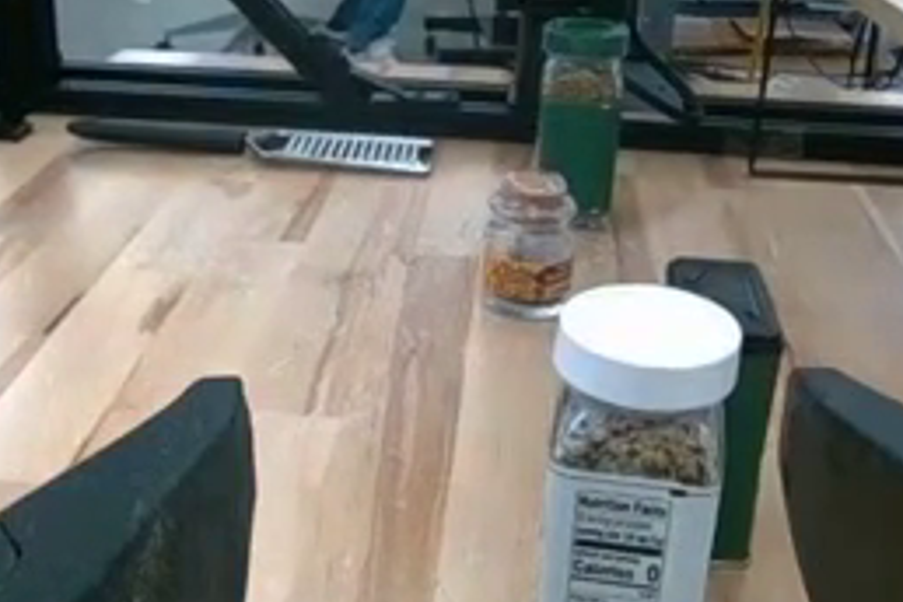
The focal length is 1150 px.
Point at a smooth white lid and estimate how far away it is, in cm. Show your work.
Pixel: (645, 337)
Endpoints: (557, 333), (737, 363)
Apparent size = sqrt((737 - 557)**2 + (363 - 333)**2) = 182 px
True size ~ 4.2 cm
Depth = focal length * true size / apparent size = 1150 * 4.2 / 182 = 26.5 cm
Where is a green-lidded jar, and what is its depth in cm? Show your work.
Pixel: (582, 82)
Endpoints: (576, 197), (587, 19)
Apparent size = sqrt((587 - 576)**2 + (197 - 19)**2) = 178 px
True size ~ 9.6 cm
Depth = focal length * true size / apparent size = 1150 * 9.6 / 178 = 62.0 cm
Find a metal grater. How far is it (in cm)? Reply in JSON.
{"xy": [348, 152], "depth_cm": 72.0}
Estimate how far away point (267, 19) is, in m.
0.744
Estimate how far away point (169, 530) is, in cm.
7.8
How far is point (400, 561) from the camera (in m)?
0.362
